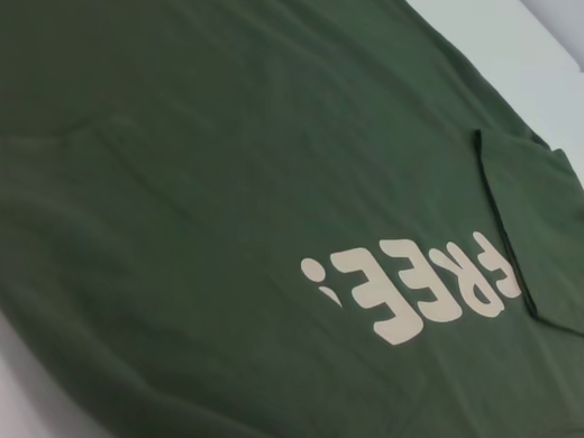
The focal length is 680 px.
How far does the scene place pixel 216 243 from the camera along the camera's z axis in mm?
298

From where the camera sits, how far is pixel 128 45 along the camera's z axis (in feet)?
1.196

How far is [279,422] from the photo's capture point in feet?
0.823

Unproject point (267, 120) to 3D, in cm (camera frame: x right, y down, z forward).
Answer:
(-1.4, -5.6, 38.7)

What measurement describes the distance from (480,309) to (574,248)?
14.6 cm

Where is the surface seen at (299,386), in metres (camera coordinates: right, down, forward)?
(0.003, 0.066, 0.268)

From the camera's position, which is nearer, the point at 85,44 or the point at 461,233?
the point at 85,44

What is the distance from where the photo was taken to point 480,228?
43.6cm

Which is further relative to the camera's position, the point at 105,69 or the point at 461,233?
the point at 461,233

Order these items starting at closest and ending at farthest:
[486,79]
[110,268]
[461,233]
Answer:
1. [110,268]
2. [461,233]
3. [486,79]

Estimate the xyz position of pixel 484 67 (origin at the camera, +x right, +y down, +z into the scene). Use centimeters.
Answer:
(18.6, -14.6, 66.4)

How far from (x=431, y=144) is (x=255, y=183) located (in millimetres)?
182

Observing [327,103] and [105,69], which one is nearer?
[105,69]

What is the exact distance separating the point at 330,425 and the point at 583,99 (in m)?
0.648

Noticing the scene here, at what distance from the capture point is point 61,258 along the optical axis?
0.811 feet

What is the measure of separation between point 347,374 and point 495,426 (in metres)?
0.083

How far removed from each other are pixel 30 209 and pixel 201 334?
78mm

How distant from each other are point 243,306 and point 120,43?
0.167 metres

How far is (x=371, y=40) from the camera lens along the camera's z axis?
54.3cm

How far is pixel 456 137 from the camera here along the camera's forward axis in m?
0.506

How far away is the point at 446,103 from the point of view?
53.8 centimetres

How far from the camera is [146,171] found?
0.304m

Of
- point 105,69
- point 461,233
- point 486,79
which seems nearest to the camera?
point 105,69
